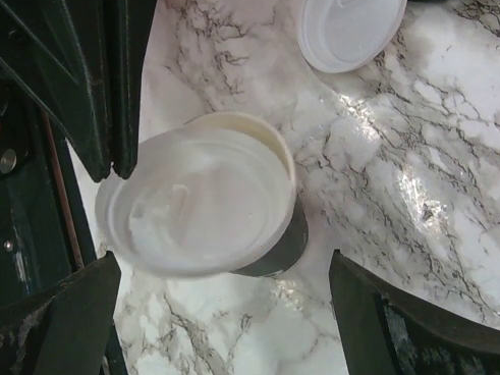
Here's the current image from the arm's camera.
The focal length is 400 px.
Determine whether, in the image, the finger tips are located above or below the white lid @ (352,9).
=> below
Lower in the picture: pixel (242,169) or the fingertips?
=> the fingertips
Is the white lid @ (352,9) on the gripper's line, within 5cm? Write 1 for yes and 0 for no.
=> 0
